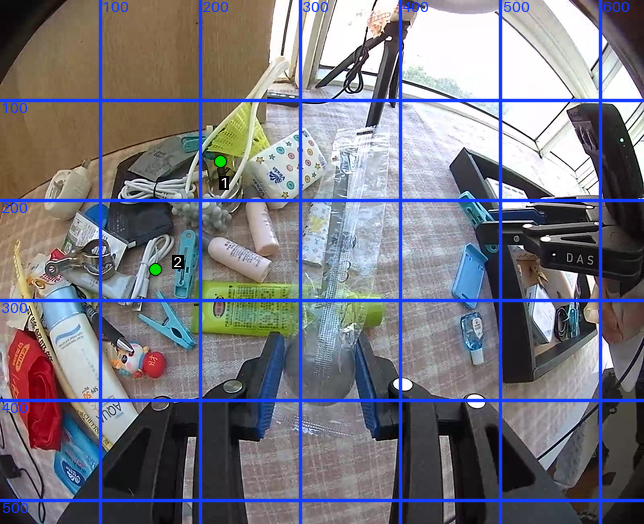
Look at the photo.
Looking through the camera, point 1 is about 8.6 in away.
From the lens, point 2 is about 7.3 in away.
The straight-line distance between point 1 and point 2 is 4.8 in.
